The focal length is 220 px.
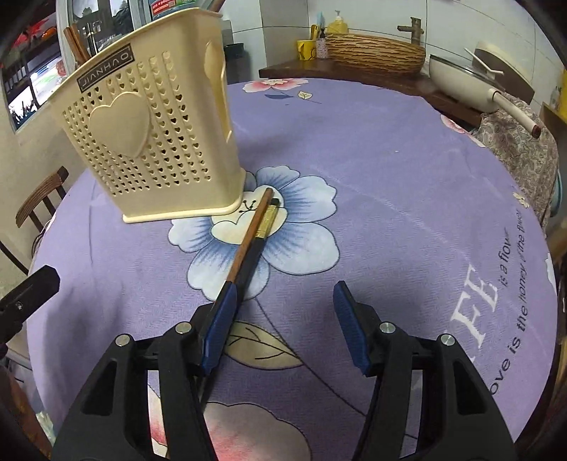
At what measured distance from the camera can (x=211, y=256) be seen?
0.505 ft

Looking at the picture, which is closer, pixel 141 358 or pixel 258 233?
pixel 141 358

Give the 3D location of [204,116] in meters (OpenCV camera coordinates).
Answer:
(-0.048, -0.069, 0.114)

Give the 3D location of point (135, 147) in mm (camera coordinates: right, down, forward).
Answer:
(-104, -58, 120)

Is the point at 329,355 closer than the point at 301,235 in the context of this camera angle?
Yes

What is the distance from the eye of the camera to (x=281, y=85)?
42.0 centimetres

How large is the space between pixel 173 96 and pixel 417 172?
0.22m

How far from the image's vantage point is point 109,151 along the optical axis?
4.77 inches

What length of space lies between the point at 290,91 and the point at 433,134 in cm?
29.2

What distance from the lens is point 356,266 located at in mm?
137

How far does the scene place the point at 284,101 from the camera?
34.5 cm

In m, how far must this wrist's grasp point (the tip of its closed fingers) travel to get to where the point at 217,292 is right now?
0.04

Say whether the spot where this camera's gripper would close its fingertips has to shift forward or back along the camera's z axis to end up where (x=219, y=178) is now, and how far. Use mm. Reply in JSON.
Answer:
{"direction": "forward", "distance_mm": 26}

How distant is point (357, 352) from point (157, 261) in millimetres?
156

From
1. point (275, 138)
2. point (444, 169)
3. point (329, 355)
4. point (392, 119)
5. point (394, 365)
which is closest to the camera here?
point (394, 365)

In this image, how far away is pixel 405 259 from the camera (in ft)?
0.44

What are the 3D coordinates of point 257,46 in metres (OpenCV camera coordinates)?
(-0.105, -0.739, 0.648)

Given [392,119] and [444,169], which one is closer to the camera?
[444,169]

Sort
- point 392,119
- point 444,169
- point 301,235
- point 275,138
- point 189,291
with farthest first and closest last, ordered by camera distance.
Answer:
1. point 392,119
2. point 275,138
3. point 444,169
4. point 301,235
5. point 189,291

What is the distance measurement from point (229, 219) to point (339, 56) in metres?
0.74

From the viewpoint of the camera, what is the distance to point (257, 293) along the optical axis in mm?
133

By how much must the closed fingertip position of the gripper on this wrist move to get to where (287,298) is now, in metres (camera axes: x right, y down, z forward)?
(0.002, 0.006, 0.001)

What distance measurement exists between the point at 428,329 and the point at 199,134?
0.18 meters

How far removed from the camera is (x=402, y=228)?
0.15m

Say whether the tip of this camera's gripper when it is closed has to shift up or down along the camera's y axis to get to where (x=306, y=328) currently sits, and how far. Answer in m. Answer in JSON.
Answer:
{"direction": "down", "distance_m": 0.021}

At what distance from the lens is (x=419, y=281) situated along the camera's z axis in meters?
0.12

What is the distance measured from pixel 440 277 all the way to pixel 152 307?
0.664 feet
